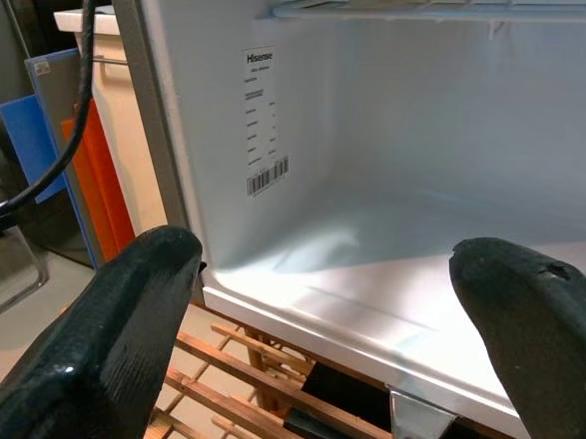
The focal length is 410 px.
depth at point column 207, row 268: 0.34 meters
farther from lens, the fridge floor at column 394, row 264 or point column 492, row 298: the fridge floor at column 394, row 264
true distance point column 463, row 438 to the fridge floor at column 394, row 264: 0.12 meters
